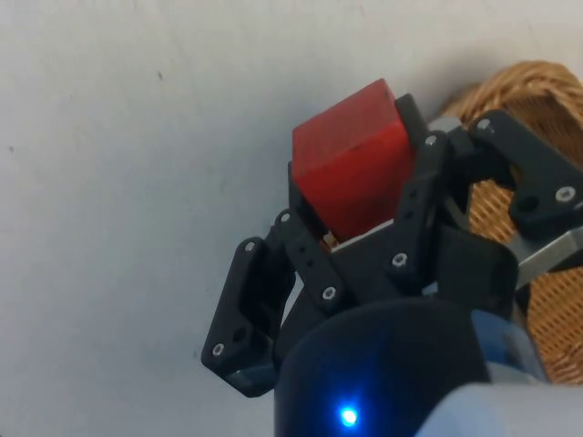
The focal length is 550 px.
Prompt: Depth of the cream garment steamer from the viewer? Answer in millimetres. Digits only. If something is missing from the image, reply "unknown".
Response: unknown

Prompt: How far is the woven basket from where the picture was taken? Answer in millimetres. Digits only. If something is missing from the image, reply "unknown".
Response: 390

